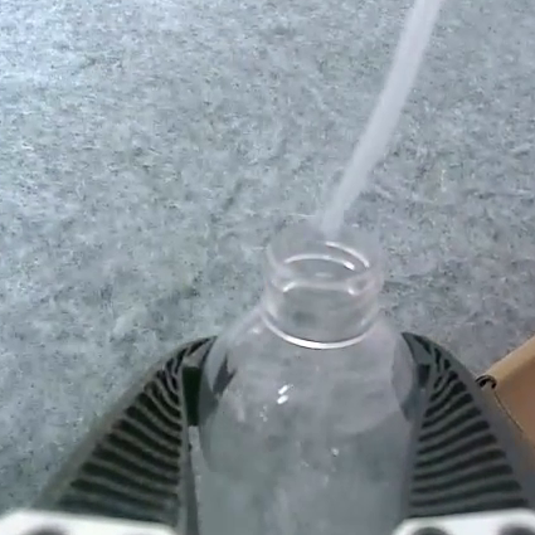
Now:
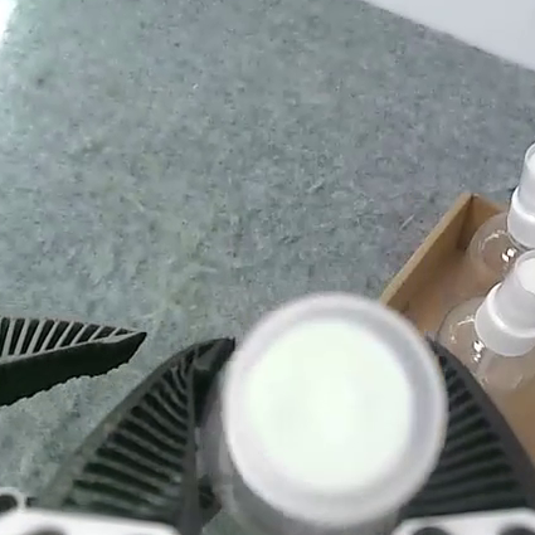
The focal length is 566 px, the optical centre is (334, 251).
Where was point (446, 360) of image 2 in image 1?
on the gripper
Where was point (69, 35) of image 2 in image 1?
out of view
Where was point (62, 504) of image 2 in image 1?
on the gripper
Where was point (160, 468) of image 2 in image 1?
on the gripper
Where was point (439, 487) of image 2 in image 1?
on the gripper
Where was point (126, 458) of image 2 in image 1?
on the gripper
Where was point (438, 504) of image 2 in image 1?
on the gripper
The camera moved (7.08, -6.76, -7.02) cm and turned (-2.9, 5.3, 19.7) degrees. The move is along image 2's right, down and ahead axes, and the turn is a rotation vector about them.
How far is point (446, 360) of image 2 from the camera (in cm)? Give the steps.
Same point in image 1: it moves with the camera, so can't triangulate
Depth ~ 11.5 cm
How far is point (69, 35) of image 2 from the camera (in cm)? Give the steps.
Same point in image 1: out of view, so can't triangulate
Depth ~ 54.1 cm
